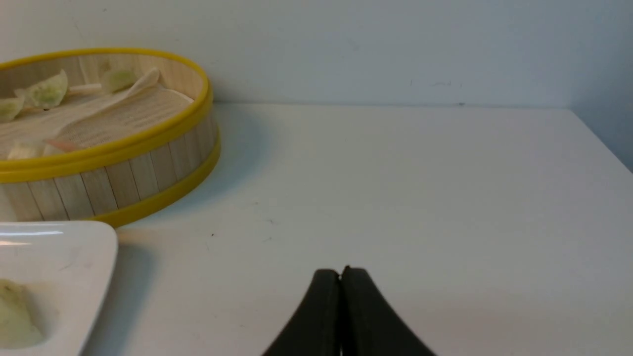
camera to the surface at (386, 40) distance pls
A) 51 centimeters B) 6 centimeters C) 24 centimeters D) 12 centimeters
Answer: A
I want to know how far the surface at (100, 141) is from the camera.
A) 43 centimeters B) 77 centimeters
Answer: A
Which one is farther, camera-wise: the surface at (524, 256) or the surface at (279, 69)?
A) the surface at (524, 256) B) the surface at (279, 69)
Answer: B
